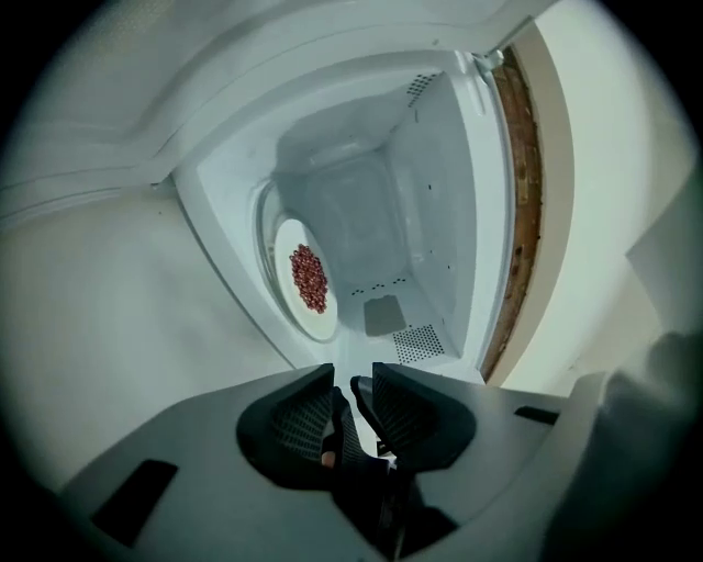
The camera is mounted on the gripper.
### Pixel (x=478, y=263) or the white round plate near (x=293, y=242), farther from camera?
white round plate near (x=293, y=242)

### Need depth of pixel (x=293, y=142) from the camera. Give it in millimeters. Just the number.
158

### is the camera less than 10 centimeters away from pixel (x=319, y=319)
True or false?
False.

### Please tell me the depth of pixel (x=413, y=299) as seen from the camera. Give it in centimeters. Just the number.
31.0

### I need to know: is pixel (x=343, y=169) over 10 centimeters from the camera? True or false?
True.

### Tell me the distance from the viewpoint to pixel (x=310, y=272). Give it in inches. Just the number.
7.9

